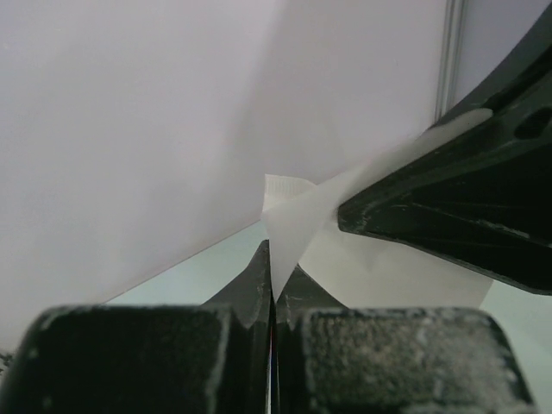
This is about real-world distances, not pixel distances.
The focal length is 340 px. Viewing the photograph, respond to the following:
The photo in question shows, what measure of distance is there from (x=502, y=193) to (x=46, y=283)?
2.493ft

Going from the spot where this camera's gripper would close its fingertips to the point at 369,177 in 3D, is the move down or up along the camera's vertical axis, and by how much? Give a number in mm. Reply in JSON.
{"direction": "up", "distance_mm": 31}

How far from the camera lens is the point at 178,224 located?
0.711 meters

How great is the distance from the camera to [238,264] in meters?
0.722

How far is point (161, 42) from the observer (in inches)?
20.71

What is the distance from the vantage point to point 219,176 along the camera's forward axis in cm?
69.8

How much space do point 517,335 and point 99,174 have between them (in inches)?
28.46

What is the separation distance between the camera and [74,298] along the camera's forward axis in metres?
0.686

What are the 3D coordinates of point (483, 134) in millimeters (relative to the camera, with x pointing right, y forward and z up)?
(63, 104, 23)

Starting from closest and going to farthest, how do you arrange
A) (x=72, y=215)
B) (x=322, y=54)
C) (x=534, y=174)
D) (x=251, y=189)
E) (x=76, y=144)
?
1. (x=534, y=174)
2. (x=76, y=144)
3. (x=72, y=215)
4. (x=322, y=54)
5. (x=251, y=189)

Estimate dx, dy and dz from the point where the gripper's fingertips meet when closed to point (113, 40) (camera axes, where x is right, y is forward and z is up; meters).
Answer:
(-0.244, 0.346, 0.268)

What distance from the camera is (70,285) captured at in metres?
0.667

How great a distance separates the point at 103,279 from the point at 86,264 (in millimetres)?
52

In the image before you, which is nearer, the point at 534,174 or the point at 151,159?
the point at 534,174

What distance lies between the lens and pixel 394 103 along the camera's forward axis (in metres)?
0.826

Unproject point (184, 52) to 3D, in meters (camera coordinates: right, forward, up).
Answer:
(-0.155, 0.548, 0.257)

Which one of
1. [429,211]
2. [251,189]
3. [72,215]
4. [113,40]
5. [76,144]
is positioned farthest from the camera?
[251,189]

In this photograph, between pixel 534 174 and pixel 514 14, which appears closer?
pixel 534 174

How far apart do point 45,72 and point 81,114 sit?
7.1 cm

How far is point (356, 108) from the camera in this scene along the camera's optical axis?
0.778 meters

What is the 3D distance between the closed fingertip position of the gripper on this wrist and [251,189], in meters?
0.609

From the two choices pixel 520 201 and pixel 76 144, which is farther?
pixel 76 144

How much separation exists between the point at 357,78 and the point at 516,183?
70.1 centimetres

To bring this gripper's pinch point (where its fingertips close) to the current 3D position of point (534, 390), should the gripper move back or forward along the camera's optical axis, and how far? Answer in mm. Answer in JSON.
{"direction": "forward", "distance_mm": 298}

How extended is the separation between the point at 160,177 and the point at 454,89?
0.758m

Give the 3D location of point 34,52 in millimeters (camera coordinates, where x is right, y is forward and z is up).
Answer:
(-337, 461, 217)

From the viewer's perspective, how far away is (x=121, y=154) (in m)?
0.585
